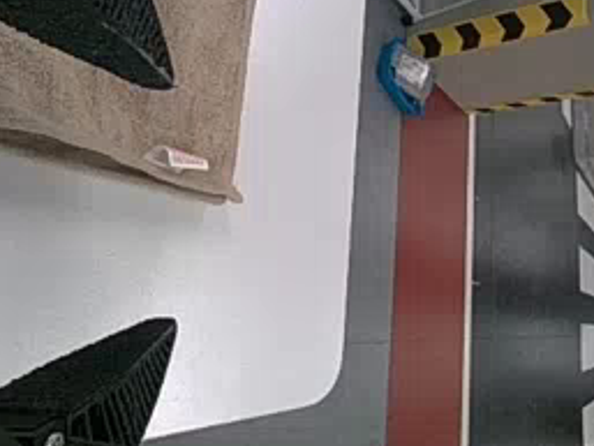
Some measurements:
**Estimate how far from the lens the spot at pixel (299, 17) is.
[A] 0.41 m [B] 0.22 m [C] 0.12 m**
[A]

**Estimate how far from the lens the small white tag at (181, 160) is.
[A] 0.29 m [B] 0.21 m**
[A]

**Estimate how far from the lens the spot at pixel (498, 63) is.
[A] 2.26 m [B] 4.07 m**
[A]

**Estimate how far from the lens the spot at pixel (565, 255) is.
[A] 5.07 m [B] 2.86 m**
[A]

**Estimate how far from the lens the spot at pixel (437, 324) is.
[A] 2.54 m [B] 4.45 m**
[A]

